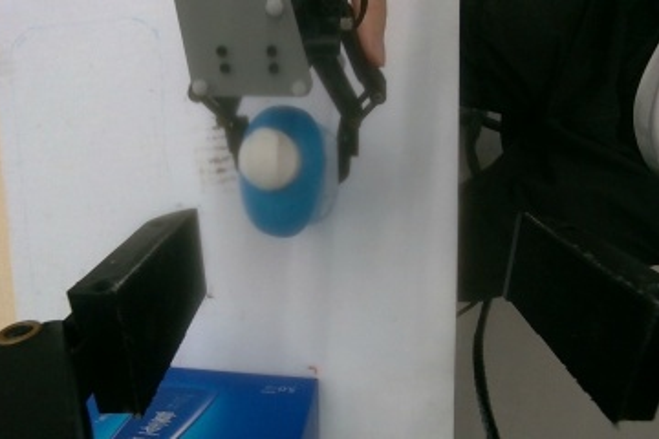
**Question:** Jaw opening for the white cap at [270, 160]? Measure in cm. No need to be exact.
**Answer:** 3 cm

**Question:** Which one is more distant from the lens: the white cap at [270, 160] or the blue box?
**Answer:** The blue box

